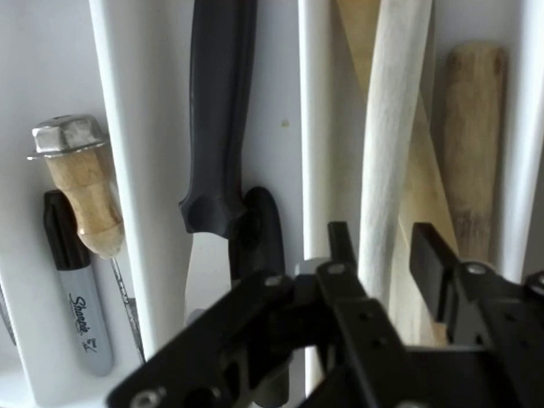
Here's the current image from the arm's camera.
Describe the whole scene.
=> A black robot gripper reaches over a white drawer organizer split into long compartments. The compartments hold a marker, a tool with a metal-capped wooden handle, black-handled utensils and several long wooden pieces.
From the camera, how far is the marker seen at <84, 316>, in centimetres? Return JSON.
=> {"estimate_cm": 30.5}
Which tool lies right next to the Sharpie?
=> The wooden-handled tool with a metal cap
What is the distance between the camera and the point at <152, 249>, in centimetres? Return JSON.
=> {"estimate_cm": 24.2}
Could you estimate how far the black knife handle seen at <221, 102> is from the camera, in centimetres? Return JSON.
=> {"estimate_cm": 21.2}
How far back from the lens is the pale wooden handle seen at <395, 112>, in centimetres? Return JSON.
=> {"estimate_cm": 15.5}
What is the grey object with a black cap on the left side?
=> It is a Sharpie marker.
